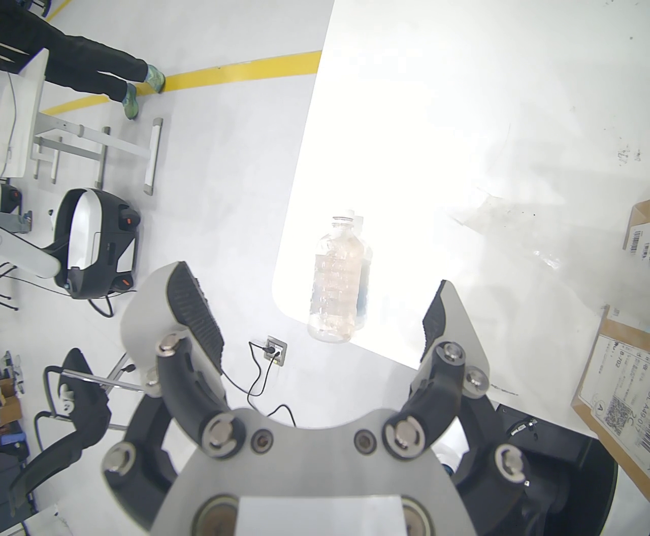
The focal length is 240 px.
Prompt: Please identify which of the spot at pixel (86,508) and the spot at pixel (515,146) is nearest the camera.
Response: The spot at pixel (515,146).

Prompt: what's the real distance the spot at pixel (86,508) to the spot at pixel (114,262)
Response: 293.7 centimeters.

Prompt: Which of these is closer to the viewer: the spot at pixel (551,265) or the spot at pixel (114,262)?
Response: The spot at pixel (551,265).

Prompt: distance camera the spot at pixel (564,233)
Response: 25.5 centimeters.

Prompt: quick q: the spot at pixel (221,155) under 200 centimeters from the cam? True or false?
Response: True.

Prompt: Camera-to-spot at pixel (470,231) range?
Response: 29.8 centimeters.

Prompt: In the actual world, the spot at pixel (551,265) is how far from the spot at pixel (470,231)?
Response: 9.4 centimeters.

